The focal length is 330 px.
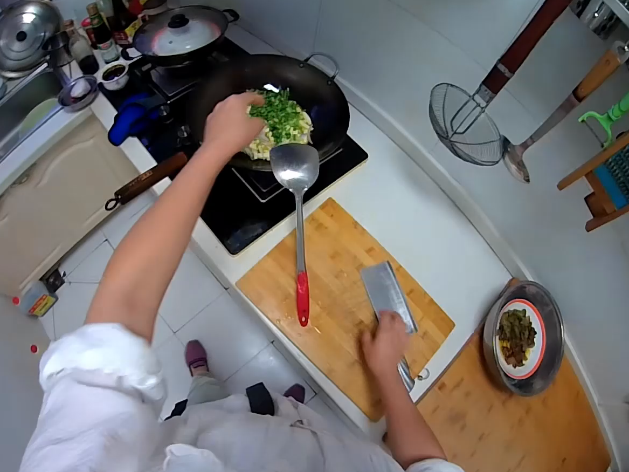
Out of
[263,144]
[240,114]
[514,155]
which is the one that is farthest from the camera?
[263,144]

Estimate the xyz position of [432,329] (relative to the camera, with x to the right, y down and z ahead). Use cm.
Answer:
(27.6, 20.7, 70.9)

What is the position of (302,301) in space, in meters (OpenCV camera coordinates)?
(-0.023, 0.128, 0.647)

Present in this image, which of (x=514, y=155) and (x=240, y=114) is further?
(x=514, y=155)

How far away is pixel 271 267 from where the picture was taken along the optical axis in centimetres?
70.6

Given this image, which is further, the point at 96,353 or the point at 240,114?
the point at 240,114

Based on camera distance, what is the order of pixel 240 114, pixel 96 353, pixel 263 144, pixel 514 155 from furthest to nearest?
pixel 263 144, pixel 514 155, pixel 240 114, pixel 96 353

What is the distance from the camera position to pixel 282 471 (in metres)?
0.192

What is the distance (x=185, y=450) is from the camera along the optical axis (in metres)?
0.175

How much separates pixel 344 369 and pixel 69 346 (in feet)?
1.823

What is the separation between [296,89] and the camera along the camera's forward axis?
2.533ft

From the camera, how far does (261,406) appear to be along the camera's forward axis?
0.392m

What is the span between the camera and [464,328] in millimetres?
732

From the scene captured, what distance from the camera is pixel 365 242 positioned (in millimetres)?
755

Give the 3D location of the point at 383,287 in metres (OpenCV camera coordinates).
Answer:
(0.153, 0.112, 0.717)

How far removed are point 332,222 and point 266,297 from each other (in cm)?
22.5

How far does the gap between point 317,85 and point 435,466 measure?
787 millimetres

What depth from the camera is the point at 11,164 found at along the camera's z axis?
0.705 meters

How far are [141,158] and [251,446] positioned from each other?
746mm

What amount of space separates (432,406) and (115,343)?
70.4 cm

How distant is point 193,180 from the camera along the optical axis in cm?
35.3

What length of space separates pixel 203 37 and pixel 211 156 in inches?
26.60

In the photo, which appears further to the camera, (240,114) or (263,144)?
(263,144)
